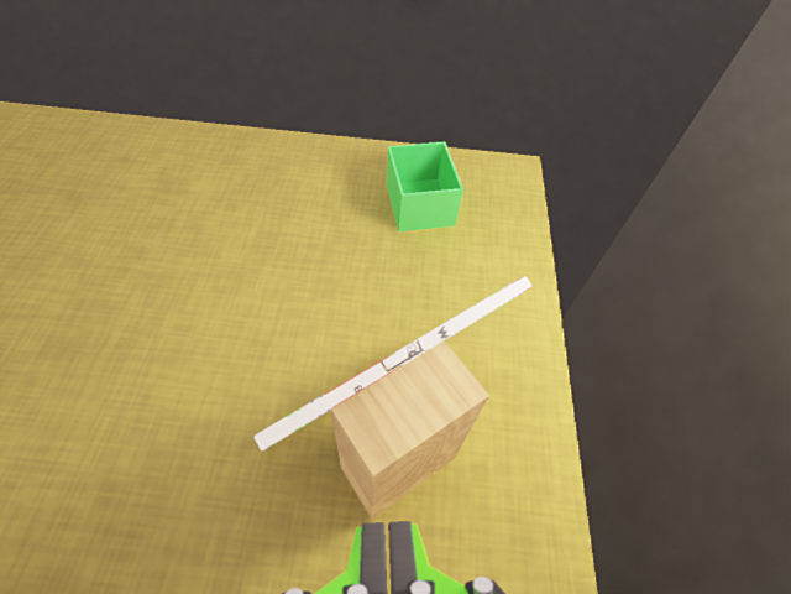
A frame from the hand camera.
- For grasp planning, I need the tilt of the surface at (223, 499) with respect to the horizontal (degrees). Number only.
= 0
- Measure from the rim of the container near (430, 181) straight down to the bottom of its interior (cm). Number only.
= 4.7
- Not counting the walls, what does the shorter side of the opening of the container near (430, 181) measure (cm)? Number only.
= 5.6
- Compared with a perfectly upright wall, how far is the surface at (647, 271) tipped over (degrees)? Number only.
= 0
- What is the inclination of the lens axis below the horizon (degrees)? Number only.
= 55
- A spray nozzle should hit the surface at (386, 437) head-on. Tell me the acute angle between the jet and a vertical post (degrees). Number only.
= 0
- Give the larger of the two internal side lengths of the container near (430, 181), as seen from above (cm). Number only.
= 6.8
